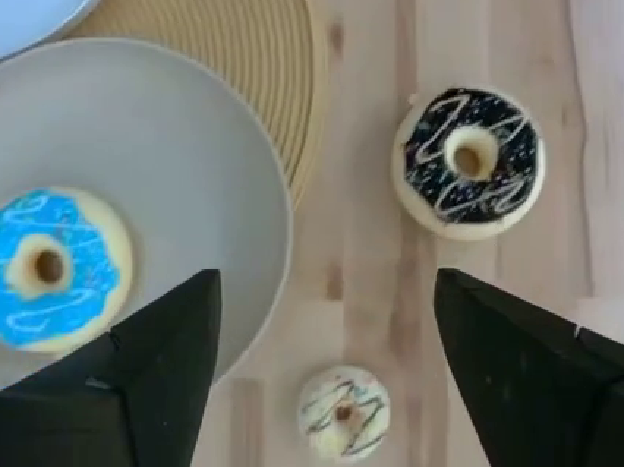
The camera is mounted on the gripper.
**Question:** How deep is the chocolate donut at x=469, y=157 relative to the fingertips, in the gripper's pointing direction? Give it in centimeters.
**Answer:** That'd be 16.1 cm.

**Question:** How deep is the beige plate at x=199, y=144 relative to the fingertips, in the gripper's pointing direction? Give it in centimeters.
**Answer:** That'd be 16.4 cm.

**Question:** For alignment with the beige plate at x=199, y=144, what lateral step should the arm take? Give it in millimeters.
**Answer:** I'd say 63 mm left.

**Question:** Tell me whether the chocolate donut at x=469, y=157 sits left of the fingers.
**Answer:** No

